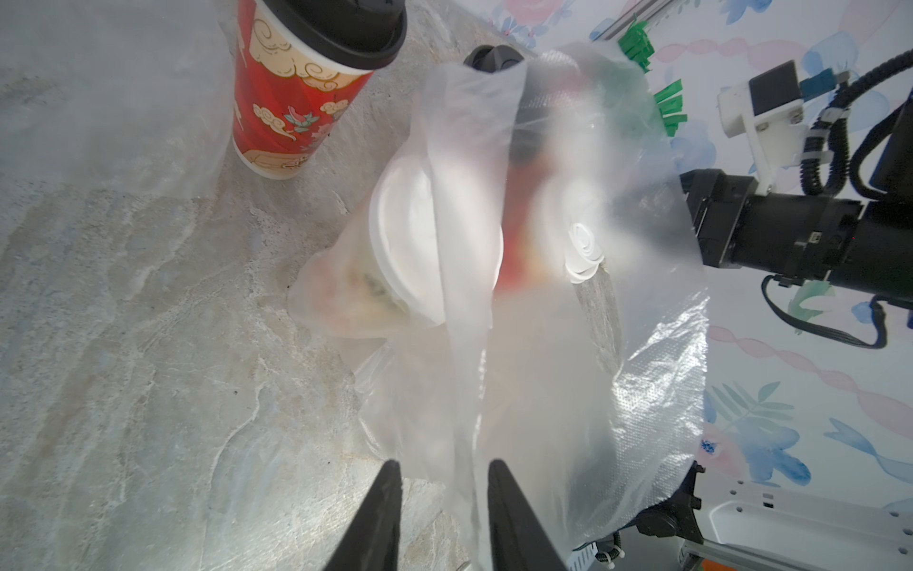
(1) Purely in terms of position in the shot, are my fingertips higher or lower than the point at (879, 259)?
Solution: lower
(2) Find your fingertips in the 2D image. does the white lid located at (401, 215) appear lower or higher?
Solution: higher
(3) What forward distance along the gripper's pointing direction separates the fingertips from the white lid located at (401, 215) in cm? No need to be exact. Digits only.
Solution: 9
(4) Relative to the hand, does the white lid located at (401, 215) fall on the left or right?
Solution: left
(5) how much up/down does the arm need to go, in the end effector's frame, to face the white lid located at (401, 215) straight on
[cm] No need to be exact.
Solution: up: 5
